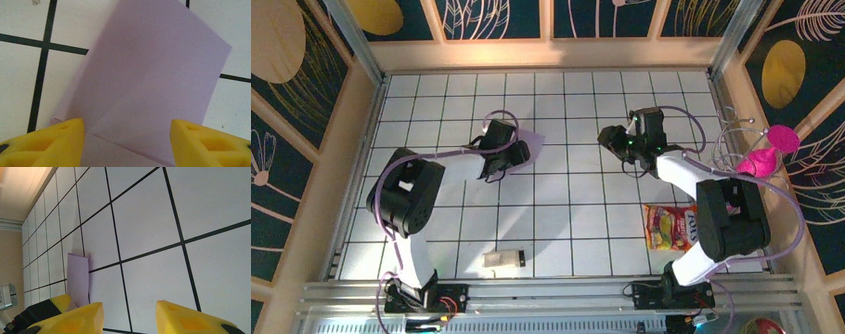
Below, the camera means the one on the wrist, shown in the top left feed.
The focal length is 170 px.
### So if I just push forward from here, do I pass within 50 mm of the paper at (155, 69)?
yes

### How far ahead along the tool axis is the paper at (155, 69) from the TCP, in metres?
Around 0.040 m to go.

